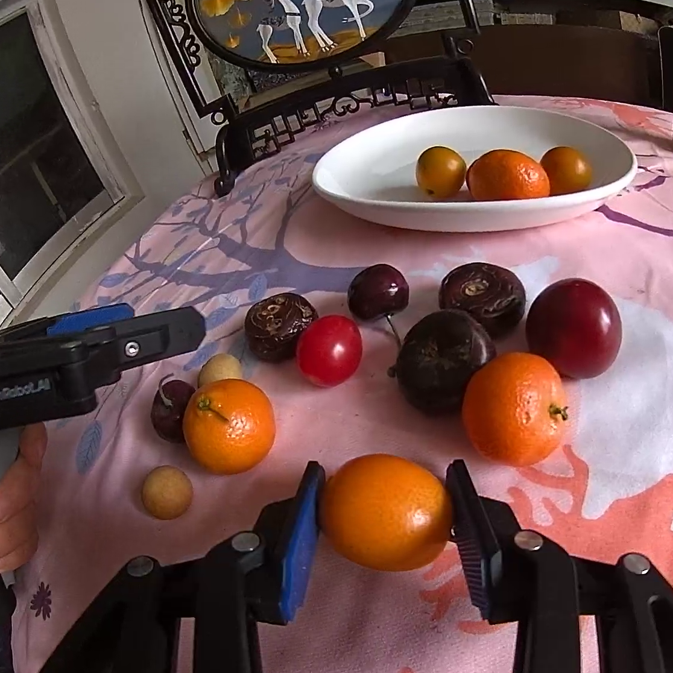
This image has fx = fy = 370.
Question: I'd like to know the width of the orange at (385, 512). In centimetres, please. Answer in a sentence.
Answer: I'd put it at 3.8 cm.

